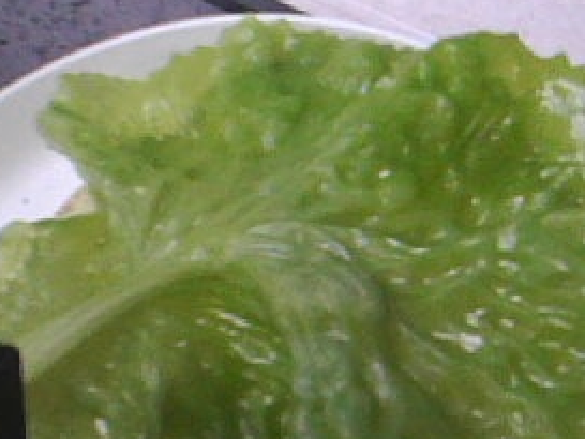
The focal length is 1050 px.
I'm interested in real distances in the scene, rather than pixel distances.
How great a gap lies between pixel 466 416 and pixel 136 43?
112mm

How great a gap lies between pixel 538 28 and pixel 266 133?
0.280 ft

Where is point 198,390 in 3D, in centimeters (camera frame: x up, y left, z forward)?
(-3.0, 1.7, 19.4)

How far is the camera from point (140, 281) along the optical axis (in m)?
0.194

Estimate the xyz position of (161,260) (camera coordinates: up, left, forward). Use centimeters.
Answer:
(-0.7, 2.4, 19.6)

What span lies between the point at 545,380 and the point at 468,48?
6.8 centimetres

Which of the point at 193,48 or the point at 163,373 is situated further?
the point at 193,48

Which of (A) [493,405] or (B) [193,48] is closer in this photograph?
(A) [493,405]

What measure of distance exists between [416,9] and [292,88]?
0.062 meters

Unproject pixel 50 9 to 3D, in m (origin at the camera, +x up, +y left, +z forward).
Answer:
(0.056, 0.065, 0.280)

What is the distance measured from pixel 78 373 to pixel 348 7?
4.74 inches

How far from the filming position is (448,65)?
0.209 meters

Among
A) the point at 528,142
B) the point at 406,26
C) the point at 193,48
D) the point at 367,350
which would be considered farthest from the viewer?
the point at 406,26

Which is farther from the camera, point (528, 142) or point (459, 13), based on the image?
point (459, 13)

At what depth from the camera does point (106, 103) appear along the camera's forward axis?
0.219 m

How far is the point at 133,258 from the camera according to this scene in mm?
200

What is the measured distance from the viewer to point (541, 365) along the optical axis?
184 mm

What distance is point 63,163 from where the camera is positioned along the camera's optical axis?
10.02 inches

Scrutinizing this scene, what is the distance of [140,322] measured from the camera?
0.192 meters

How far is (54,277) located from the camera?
203 mm

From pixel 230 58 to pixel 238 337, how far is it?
0.199 feet

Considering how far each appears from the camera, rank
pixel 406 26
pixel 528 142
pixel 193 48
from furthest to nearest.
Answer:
pixel 406 26, pixel 193 48, pixel 528 142

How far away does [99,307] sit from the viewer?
0.631 feet
